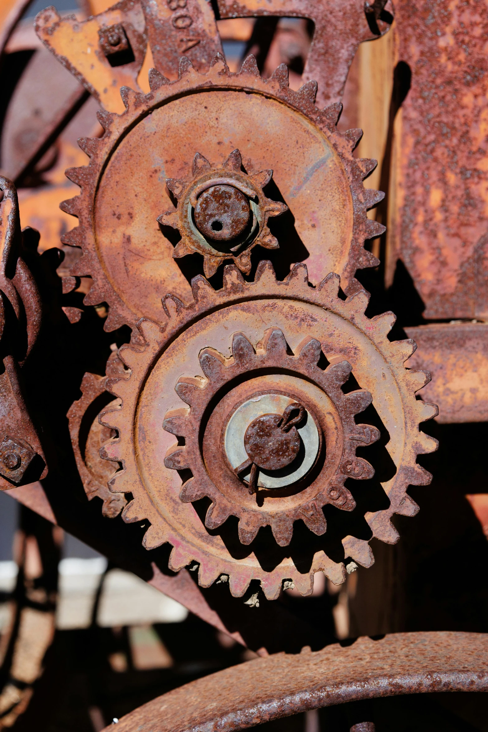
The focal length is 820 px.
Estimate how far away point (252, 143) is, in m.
0.450
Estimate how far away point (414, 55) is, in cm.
47.8
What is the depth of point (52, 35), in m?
0.484
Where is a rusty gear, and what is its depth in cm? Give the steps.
Position in the image: (182, 358)
Endpoints: (144, 543), (367, 294)
Size in the image = sqrt((367 - 144)^2 + (543 - 294)^2) = 334 px
Real size ≈ 17.7 cm
Depth = focal length * real size / size in the image = 820 * 17.7 / 334 = 43.5 cm
